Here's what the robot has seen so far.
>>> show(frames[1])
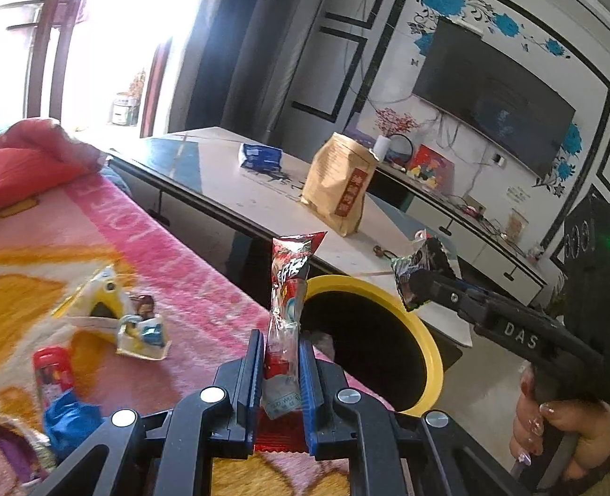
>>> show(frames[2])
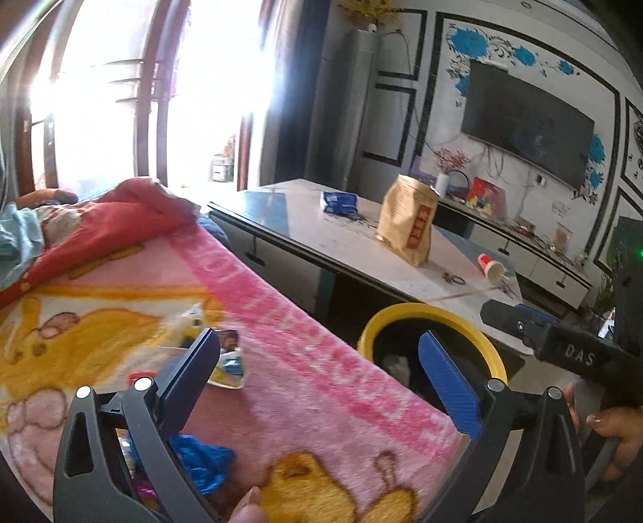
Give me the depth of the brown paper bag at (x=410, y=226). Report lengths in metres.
0.71
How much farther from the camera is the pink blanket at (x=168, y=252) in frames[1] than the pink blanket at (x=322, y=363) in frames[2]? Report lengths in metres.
0.07
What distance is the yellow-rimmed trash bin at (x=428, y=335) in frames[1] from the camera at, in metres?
0.46
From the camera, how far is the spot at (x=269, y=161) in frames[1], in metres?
1.04
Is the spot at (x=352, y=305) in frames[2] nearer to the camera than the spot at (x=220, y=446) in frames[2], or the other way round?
spot at (x=220, y=446) in frames[2]
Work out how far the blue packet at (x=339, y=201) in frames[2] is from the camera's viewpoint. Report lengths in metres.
1.04
